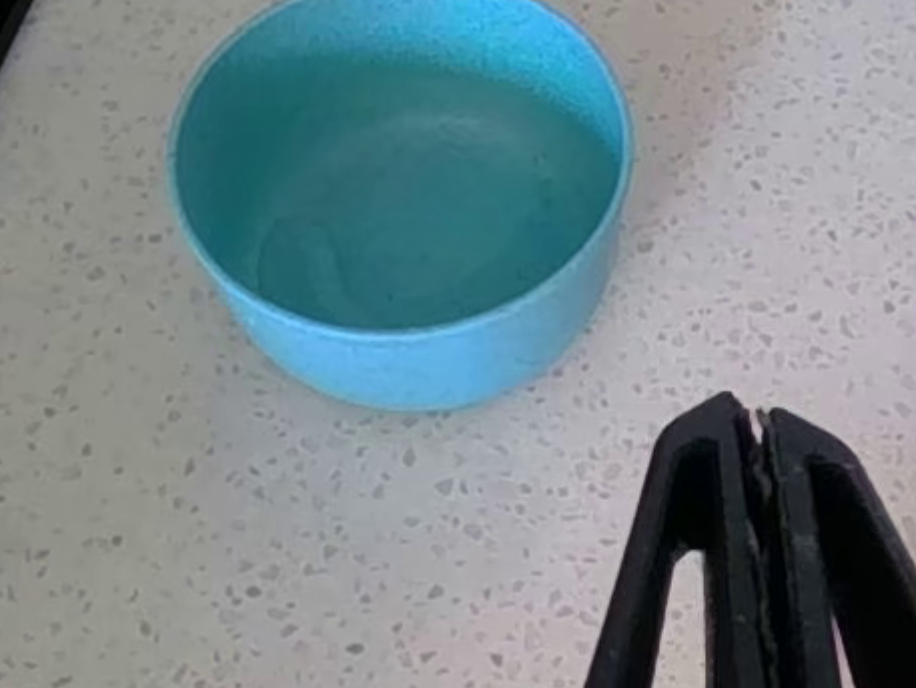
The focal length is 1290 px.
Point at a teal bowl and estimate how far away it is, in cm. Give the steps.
Location: (399, 151)
Opposite edges: (173, 191), (626, 191)
Size in pixels = 626 − 173 = 453 px
True size ≈ 12.3 cm
Depth = focal length × true size / size in pixels = 1290 × 12.3 / 453 = 35.0 cm
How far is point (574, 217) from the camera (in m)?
0.379
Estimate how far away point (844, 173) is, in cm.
40.1
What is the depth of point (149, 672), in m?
0.332
